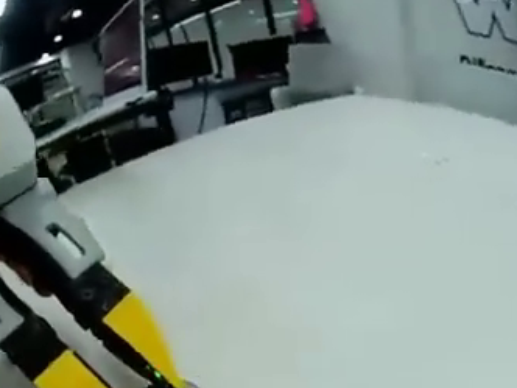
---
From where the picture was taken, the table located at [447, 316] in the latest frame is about 6.3 inches away.
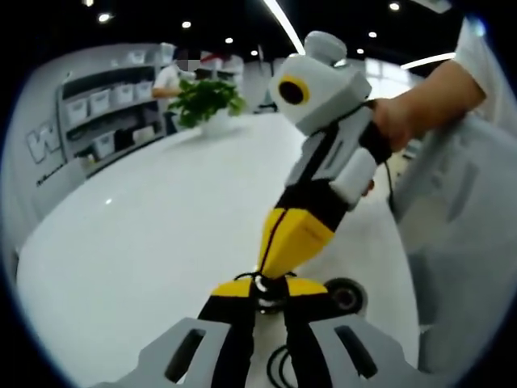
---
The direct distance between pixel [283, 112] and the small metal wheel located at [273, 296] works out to 6.2 inches.
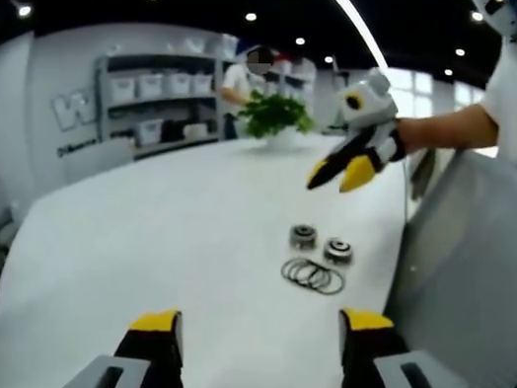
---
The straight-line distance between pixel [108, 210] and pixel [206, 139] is 101.6 inches.
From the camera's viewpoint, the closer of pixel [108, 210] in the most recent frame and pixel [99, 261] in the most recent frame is pixel [99, 261] in the most recent frame.
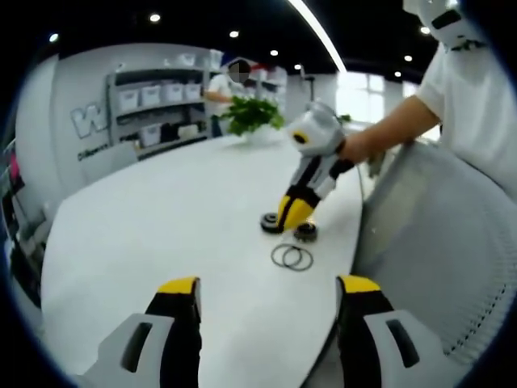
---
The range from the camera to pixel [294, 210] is 9.6 inches.
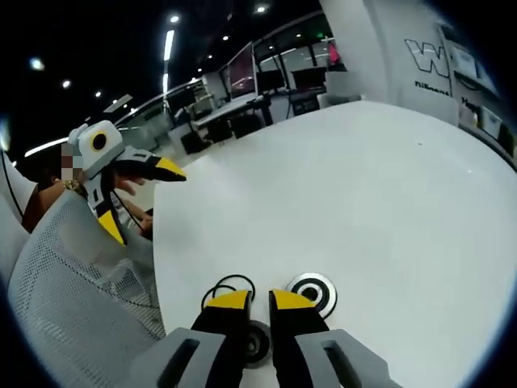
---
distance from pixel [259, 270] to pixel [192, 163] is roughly 17.0 inches
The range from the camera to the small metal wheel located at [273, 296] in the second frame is 4.5 inches.
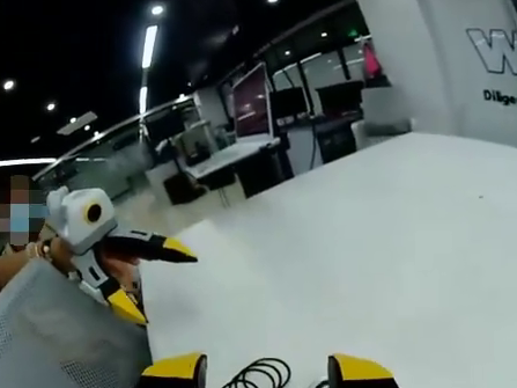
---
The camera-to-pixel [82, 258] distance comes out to 9.2 inches.
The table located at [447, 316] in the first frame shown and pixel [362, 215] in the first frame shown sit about 4.9 inches from each other.
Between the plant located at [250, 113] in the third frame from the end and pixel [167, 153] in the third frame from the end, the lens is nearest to the plant located at [250, 113] in the third frame from the end.
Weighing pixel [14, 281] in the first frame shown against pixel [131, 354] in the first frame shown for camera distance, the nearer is pixel [131, 354] in the first frame shown.
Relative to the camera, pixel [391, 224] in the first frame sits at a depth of 10.0 inches.
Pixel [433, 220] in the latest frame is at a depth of 11.7 inches.
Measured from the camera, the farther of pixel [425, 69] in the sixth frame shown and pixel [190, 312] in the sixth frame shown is pixel [425, 69] in the sixth frame shown.
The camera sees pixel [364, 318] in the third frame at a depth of 3.2 inches.
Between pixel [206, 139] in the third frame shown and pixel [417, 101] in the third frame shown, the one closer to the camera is pixel [206, 139] in the third frame shown.
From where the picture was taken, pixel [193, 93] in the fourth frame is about 77.4 inches away.
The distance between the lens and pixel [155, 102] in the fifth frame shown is 131.1 inches.
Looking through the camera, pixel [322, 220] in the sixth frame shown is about 15.9 inches away.
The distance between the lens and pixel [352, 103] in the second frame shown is 3.8 inches.
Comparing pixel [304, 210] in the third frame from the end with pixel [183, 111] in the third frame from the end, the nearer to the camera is pixel [304, 210] in the third frame from the end.
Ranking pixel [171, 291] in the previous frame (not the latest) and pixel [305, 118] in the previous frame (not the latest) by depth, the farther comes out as pixel [305, 118] in the previous frame (not the latest).
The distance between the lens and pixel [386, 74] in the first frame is 64.0 inches.
